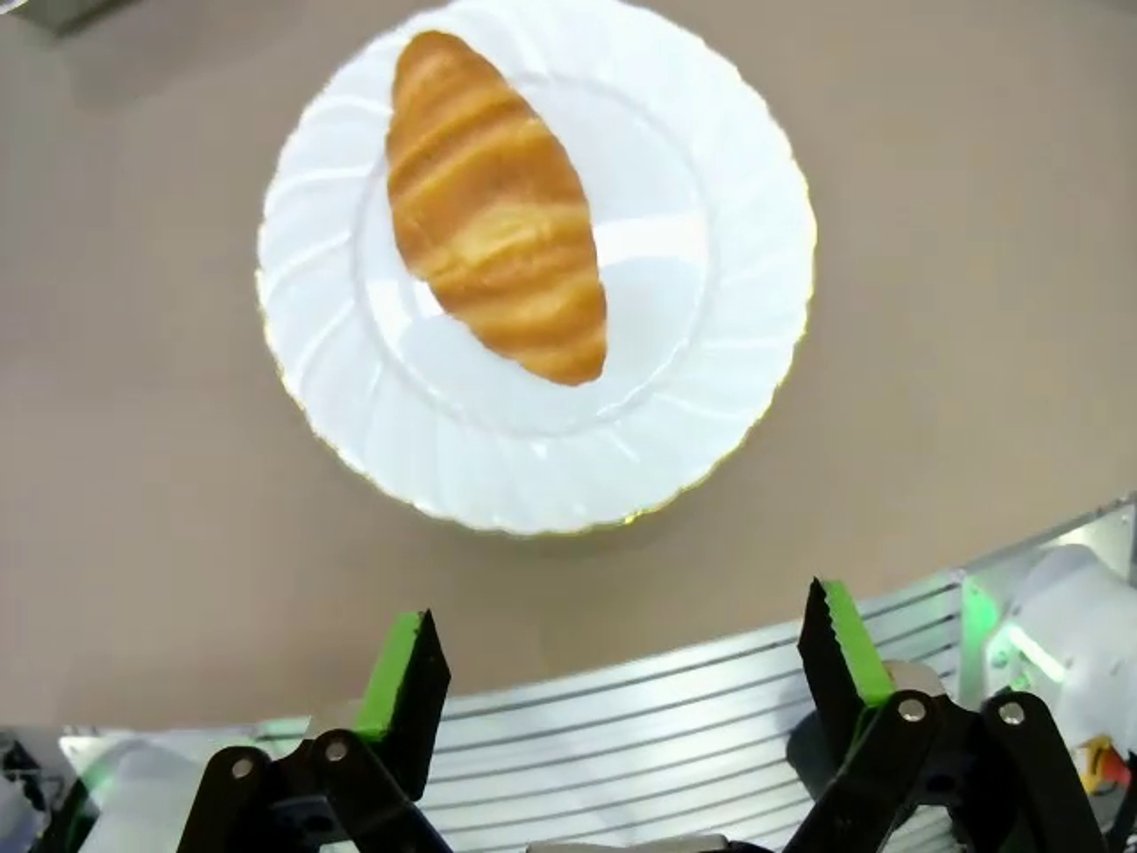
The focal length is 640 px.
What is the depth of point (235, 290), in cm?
24.5
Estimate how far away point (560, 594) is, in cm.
28.4
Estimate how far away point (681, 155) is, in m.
0.24
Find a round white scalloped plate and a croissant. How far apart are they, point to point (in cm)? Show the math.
Round white scalloped plate: pixel (711, 356), depth ≈ 25.5 cm
Croissant: pixel (496, 205), depth ≈ 20.4 cm
Offset across the image ≈ 9.3 cm
Depth offset = 25.5 - 20.4 = 5.1 cm
Straight-line distance = √(offset across the image² + depth offset²) = √(9.3² + 5.1²) = 10.6 cm
